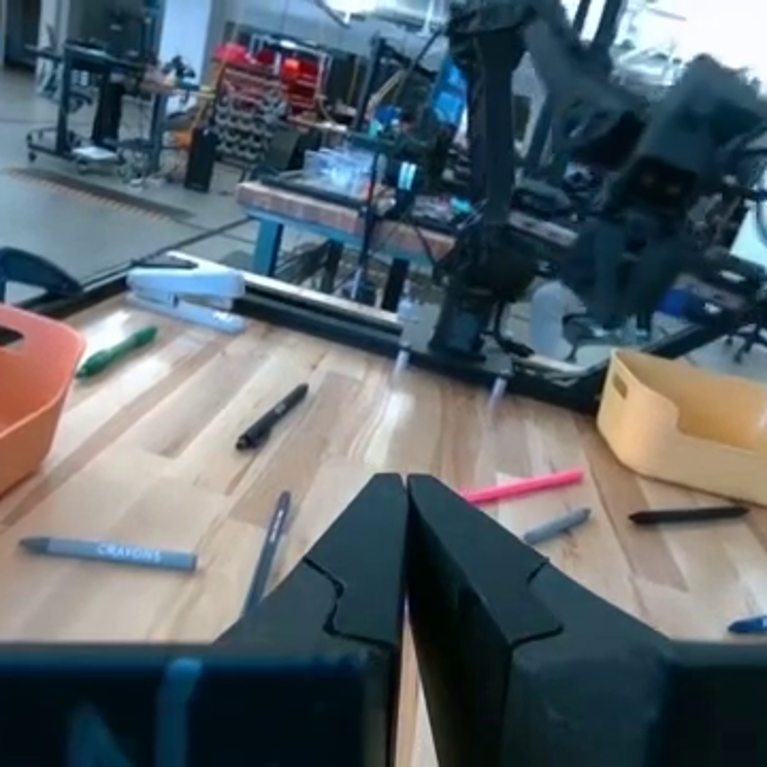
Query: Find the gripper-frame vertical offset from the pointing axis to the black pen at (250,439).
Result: down: 15.0 cm
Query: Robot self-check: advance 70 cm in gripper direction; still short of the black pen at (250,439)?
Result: no
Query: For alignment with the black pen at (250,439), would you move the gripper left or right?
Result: left
